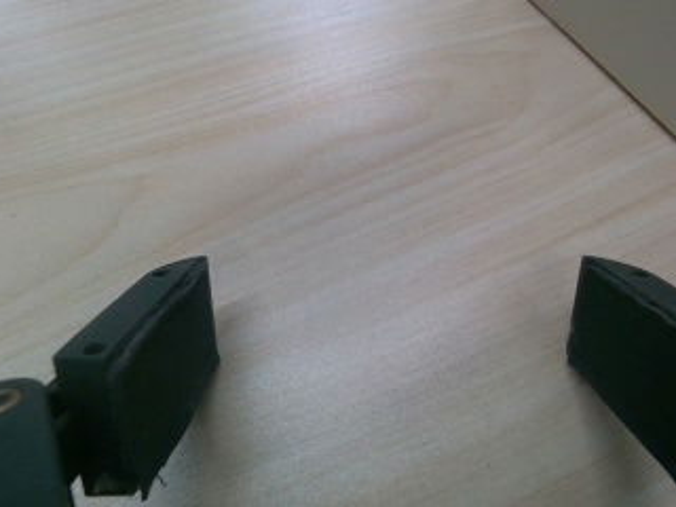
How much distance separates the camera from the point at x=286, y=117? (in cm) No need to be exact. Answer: The estimated depth of the point at x=286, y=117 from the camera is 17 centimetres.
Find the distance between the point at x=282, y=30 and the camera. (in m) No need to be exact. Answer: Measured from the camera, the point at x=282, y=30 is 0.20 metres away.
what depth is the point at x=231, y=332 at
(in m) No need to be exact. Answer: The point at x=231, y=332 sits 0.13 metres from the camera.
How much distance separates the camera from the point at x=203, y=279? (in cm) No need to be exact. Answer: The z-distance from the camera to the point at x=203, y=279 is 10 centimetres.
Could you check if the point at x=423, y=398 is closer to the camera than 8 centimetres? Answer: Nope
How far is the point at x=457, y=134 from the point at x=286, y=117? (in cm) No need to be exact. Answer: The straight-line distance between the point at x=457, y=134 and the point at x=286, y=117 is 6 centimetres.
